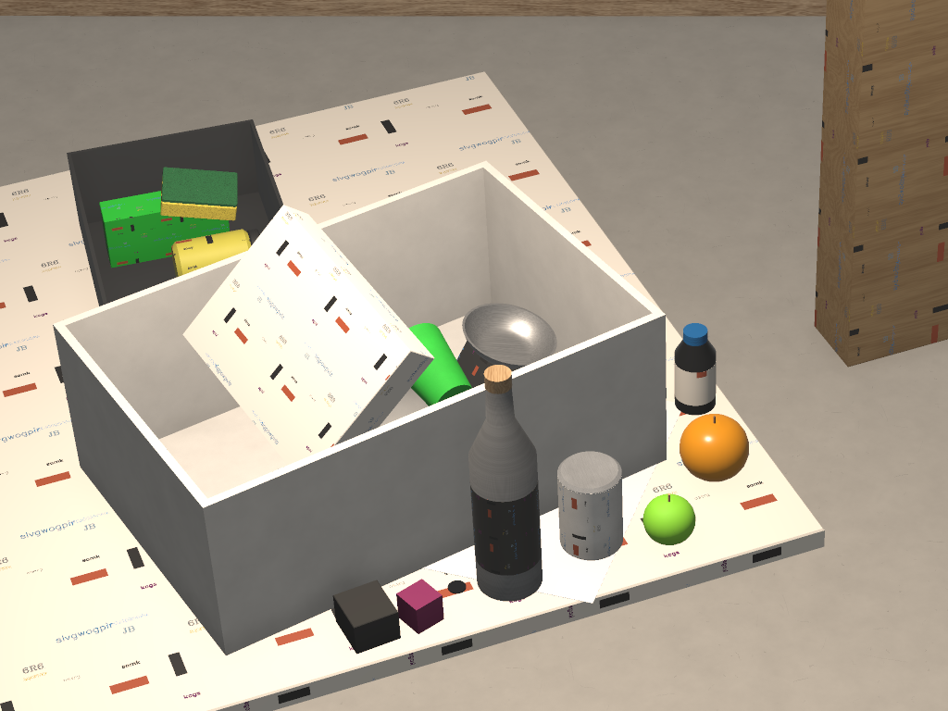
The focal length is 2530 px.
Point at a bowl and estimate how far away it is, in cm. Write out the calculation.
Location: (508, 334)
Endpoints: (462, 324), (555, 347)
Span in pixels = sqrt((555 - 462)^2 + (347 - 324)^2) = 96 px
True span: about 11.6 cm
Depth = focal length * true span / span in pixels = 2530 * 11.6 / 96 = 305.7 cm
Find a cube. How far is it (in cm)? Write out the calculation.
Location: (420, 606)
Endpoints: (408, 586), (432, 626)
Span in pixels = sqrt((432 - 408)^2 + (626 - 586)^2) = 47 px
True span: about 5.2 cm
Depth = focal length * true span / span in pixels = 2530 * 5.2 / 47 = 279.9 cm
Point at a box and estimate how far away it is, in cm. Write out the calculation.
Location: (367, 617)
Endpoints: (356, 587), (377, 646)
Span in pixels = sqrt((377 - 356)^2 + (646 - 587)^2) = 63 px
True span: about 7.2 cm
Depth = focal length * true span / span in pixels = 2530 * 7.2 / 63 = 289.1 cm
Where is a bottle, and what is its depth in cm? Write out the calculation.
Location: (695, 371)
Endpoints: (675, 369), (716, 369)
Span in pixels = 716 - 675 = 41 px
True span: about 5.0 cm
Depth = focal length * true span / span in pixels = 2530 * 5.0 / 41 = 308.5 cm
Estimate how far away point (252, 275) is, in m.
2.972
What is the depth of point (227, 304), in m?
2.986
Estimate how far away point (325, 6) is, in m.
5.397
